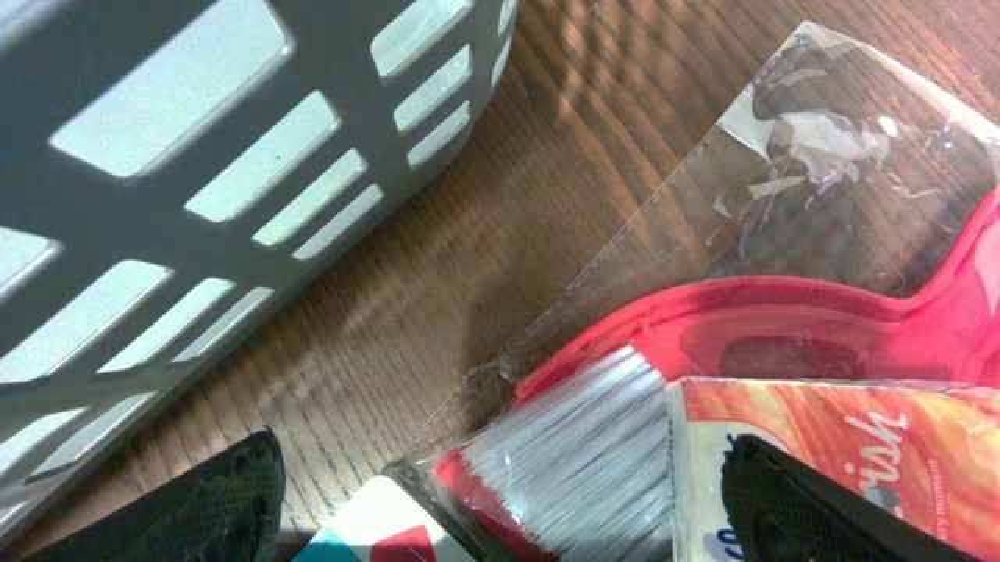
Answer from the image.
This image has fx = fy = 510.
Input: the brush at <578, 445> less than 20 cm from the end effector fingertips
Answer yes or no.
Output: Yes.
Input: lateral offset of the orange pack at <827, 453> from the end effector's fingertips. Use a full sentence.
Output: To be in line with the orange pack at <827, 453>, the fingertips should slide 7.8 cm right.
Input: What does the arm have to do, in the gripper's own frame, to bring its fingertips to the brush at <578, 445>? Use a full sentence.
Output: It's 2.4 cm right, 4.3 cm down and 4.9 cm forward in the gripper's frame.
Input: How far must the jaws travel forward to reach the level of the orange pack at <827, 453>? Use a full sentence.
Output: The gripper's remaining advance to be level with the orange pack at <827, 453> is 1.9 cm.
